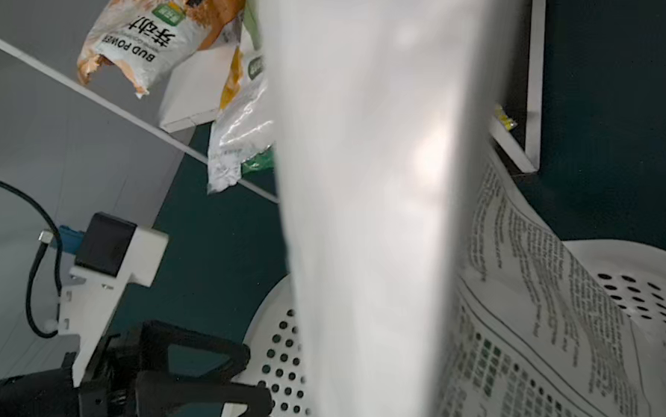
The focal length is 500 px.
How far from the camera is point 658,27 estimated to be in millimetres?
381

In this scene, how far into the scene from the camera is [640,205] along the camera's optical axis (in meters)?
0.342

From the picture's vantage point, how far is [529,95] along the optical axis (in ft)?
1.347

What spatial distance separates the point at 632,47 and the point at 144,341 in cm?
41.8

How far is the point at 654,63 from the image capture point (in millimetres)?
374

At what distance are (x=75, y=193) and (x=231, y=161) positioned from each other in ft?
1.586

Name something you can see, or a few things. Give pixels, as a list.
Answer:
- bag [380, 130]

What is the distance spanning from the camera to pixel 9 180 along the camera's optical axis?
66.1 cm

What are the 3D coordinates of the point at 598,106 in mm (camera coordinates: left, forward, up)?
(-216, 390, 77)

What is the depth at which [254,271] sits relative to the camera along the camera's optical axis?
0.583m

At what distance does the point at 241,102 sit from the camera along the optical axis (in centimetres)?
33.0

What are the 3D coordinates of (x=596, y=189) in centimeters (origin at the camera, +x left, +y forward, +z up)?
(-20.1, 36.7, 1.4)

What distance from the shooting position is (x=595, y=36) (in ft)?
1.357

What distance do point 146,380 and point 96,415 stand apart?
37 mm
